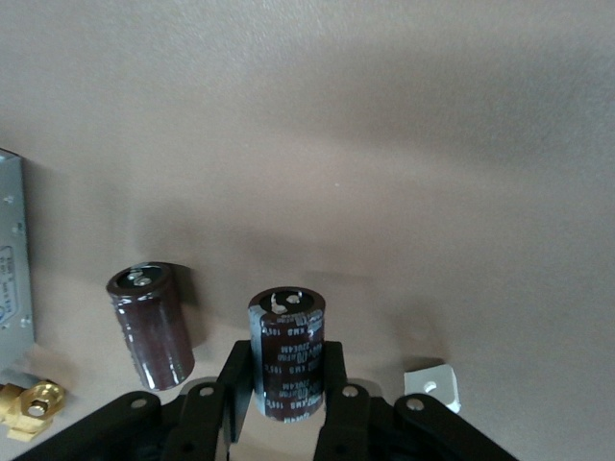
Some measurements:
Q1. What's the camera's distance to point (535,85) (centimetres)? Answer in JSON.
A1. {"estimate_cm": 13.1}

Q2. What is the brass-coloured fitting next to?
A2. the silver metal box

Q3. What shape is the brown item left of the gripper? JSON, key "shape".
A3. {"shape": "cylinder"}

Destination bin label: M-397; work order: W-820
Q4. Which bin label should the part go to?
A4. M-397

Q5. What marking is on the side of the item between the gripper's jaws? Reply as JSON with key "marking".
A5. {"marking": "white printed text"}

